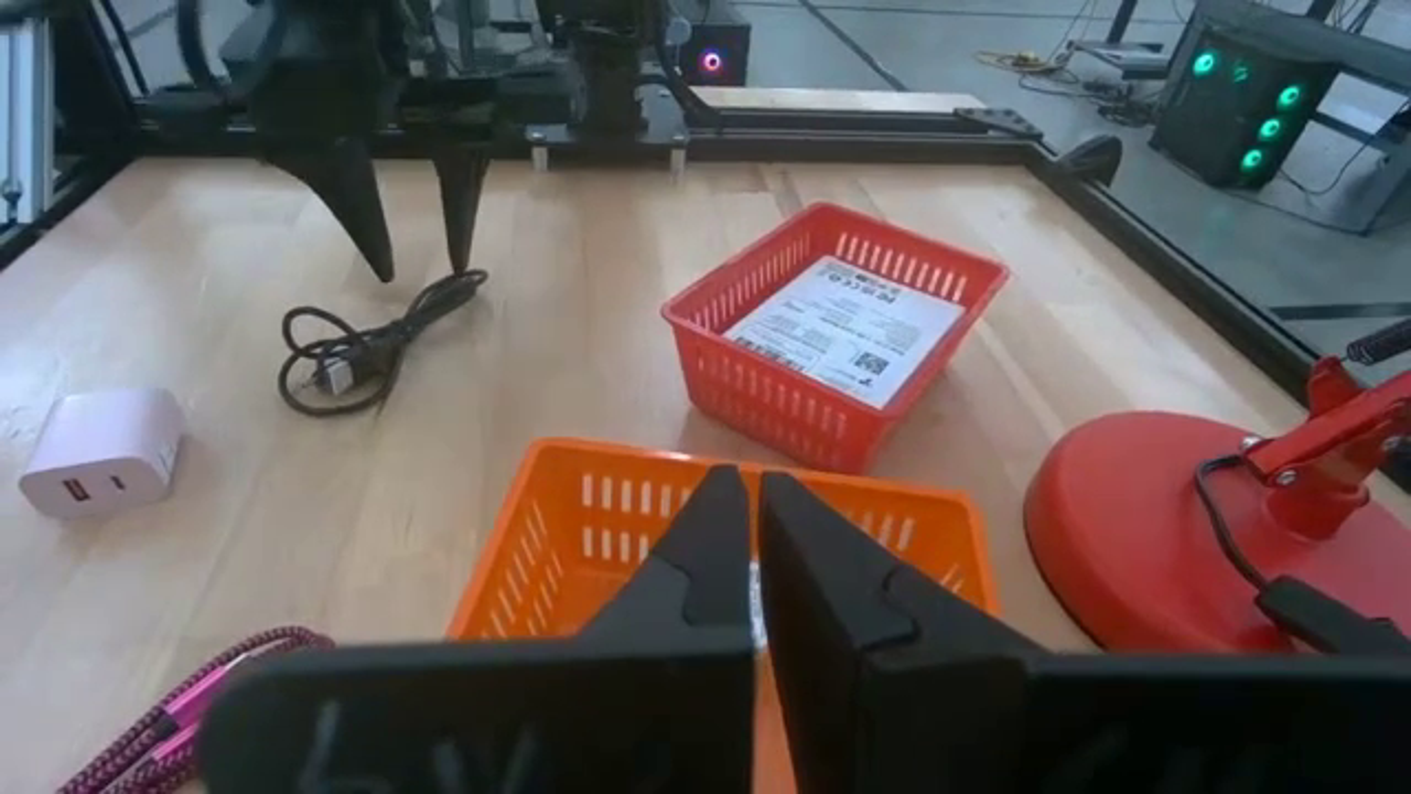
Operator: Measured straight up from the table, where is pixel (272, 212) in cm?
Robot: About 0 centimetres.
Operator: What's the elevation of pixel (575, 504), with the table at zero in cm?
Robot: About 3 centimetres.
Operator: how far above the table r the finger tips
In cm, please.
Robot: About 15 centimetres.
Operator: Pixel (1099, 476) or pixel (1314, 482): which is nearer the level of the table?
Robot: Pixel (1099, 476).
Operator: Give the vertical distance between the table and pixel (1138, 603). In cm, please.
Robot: About 2 centimetres.
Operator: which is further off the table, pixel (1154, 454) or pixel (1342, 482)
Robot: Pixel (1342, 482).
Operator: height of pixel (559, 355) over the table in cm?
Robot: About 0 centimetres.
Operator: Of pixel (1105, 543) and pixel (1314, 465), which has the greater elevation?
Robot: Pixel (1314, 465).
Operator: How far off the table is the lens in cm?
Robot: About 24 centimetres.
